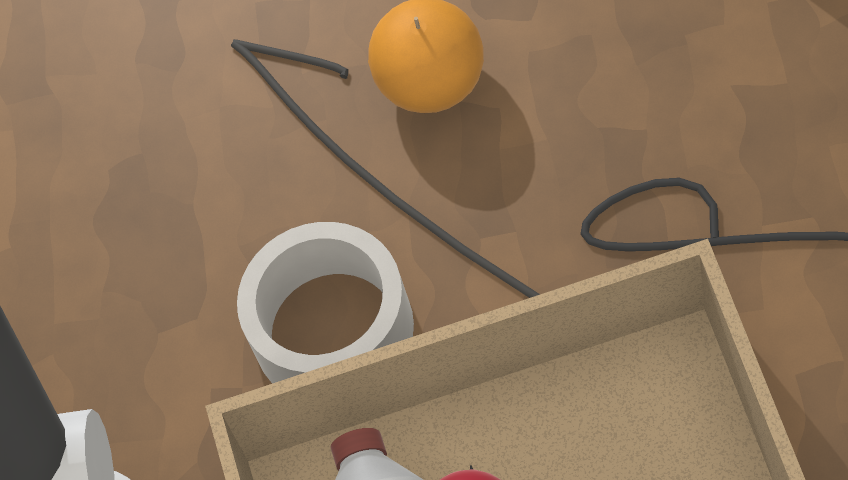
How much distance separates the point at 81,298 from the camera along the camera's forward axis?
1502mm

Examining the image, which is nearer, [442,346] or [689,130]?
[442,346]

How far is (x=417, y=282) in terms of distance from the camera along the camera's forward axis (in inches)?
58.01

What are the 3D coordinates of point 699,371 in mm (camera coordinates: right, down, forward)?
(161, 77, 1417)

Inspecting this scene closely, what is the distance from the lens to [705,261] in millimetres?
1369

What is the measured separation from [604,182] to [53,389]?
0.36 m

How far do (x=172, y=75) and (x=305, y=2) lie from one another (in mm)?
99

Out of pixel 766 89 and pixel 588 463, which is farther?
pixel 766 89

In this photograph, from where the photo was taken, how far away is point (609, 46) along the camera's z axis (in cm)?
153.0

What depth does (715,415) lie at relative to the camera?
140.3 centimetres

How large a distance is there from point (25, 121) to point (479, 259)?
32.0 centimetres

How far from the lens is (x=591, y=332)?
141.7 centimetres

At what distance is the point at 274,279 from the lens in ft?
4.77

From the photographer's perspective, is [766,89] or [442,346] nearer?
[442,346]

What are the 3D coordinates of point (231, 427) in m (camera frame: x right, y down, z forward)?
(-0.110, 0.107, 1.388)

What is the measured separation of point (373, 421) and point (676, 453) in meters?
0.18

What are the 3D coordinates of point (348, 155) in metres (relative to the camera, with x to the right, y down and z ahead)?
(-0.047, -0.053, 1.517)

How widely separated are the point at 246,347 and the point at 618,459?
0.784 feet

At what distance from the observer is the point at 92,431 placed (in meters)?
1.31

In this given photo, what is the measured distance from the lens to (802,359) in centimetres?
141.5

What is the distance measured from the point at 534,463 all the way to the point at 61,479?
28.4 cm
